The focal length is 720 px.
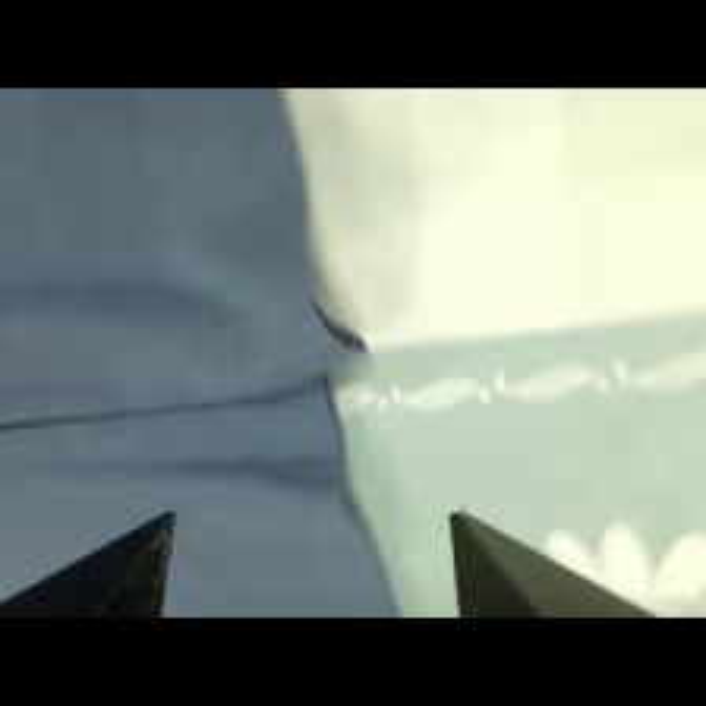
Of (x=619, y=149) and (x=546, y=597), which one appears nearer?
(x=546, y=597)

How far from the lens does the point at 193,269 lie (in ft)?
0.892

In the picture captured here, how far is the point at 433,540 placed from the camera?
281 mm

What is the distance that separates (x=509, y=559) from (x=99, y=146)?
0.203 m

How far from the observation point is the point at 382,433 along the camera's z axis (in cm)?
27.0

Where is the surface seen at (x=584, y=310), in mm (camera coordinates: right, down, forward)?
(86, -25, 223)

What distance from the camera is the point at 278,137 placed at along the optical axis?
9.32 inches

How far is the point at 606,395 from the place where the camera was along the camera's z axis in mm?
232

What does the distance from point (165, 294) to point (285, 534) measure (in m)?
0.113

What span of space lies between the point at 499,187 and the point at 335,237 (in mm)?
56

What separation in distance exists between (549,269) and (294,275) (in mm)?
86

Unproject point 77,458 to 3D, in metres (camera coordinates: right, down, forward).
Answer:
(-0.108, 0.031, 0.341)

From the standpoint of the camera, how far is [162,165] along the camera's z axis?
0.257 meters

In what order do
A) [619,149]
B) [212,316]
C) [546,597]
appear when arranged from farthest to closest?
[212,316] → [619,149] → [546,597]

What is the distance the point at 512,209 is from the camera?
219 millimetres

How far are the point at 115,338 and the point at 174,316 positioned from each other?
3.4 cm

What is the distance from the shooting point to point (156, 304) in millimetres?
286

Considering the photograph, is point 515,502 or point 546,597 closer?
point 546,597

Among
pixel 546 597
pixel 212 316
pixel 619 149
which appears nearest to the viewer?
pixel 546 597

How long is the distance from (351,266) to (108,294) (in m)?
0.106

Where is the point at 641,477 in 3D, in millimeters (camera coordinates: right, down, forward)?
(110, 28, 238)

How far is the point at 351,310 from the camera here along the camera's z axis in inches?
10.01

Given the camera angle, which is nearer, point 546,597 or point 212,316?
point 546,597
